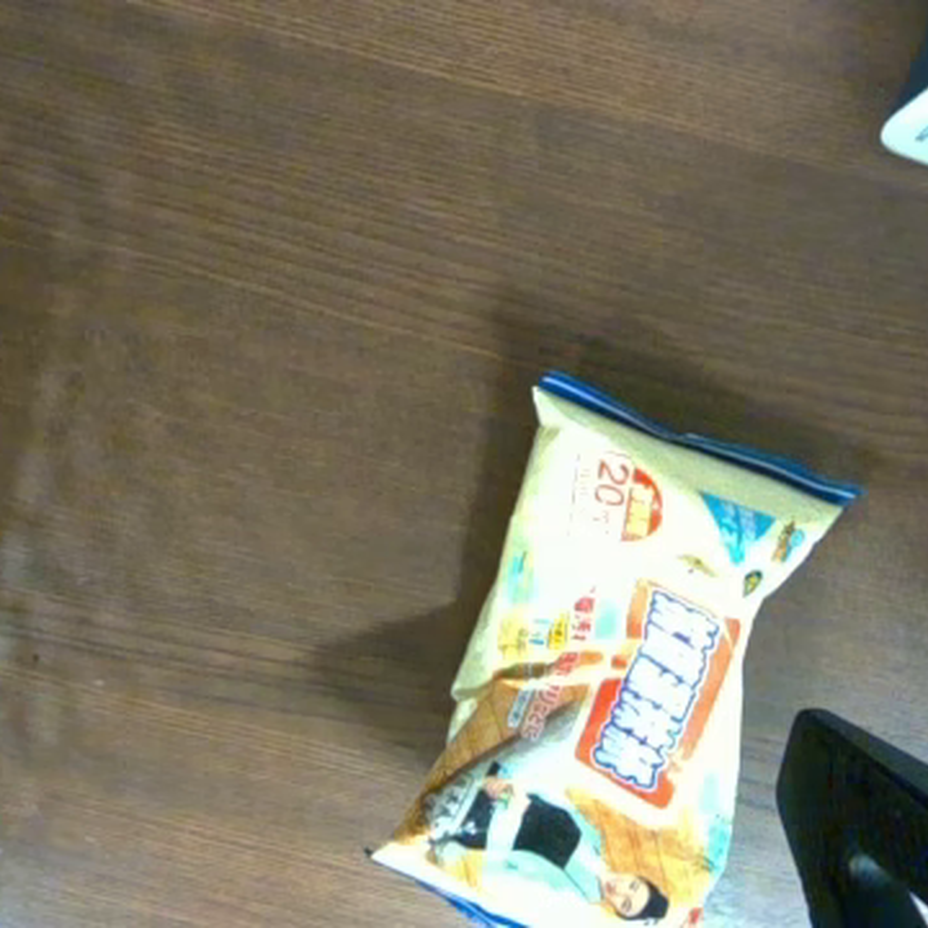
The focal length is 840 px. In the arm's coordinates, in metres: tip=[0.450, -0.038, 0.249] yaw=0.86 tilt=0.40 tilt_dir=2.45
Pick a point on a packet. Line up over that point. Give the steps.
Packet: at (565, 826)
Where the gripper would land: (380, 510)
Error right in the image ≈ 0.072 m
Error up in the image ≈ -0.112 m
Image right, in the arm's axes = (cos(yaw), sin(yaw)) = (cos(0.86), sin(0.86)) = (0.652, 0.758)
Image up, in the arm's axes = (-sin(yaw), cos(yaw)) = (-0.758, 0.652)
Move = error right · image right + error up · image up = 0.072 · (0.652, 0.758) + (-0.112) · (-0.758, 0.652) = (0.132, -0.018) m
Target = tip + move = (0.450, -0.038) + (0.132, -0.018) = (0.582, -0.056) m
Length of the move = √(0.132² + (-0.018)²) = 0.133 m
Lined up before the move (within 0.02 m)? 0.133 ≥ 0.02, so no
